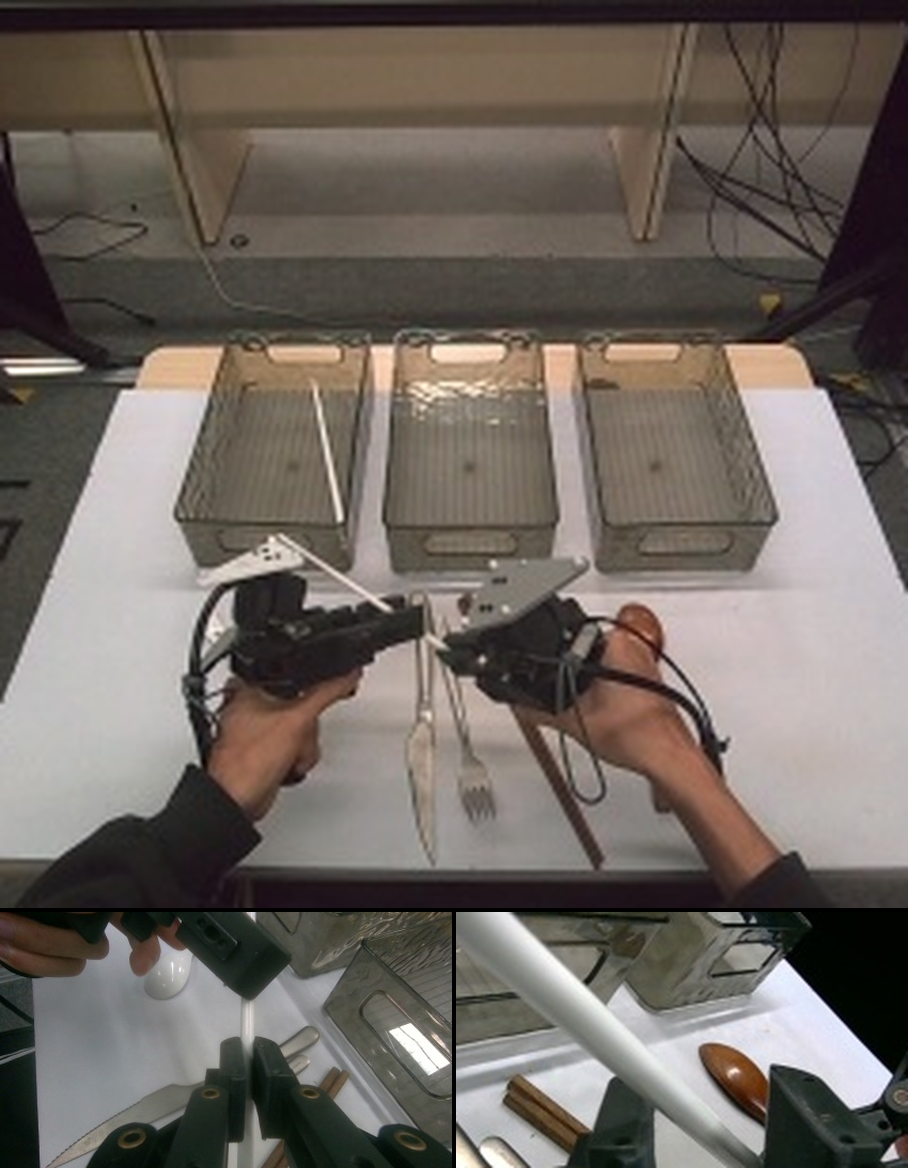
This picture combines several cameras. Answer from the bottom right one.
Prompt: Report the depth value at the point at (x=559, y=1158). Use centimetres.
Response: 21

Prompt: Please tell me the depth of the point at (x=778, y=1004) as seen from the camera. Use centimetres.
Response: 45

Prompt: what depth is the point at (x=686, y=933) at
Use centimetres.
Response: 29

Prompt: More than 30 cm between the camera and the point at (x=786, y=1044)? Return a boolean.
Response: true

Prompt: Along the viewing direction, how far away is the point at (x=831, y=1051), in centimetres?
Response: 45

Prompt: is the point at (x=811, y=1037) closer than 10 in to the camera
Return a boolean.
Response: false

